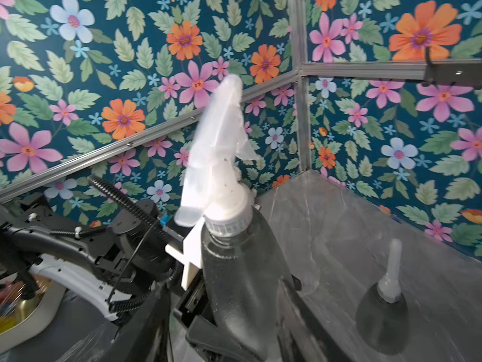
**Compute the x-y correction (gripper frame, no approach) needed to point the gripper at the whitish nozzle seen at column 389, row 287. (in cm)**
right: 27.6; down: 20.8

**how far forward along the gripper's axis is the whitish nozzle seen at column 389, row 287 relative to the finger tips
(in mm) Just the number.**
159

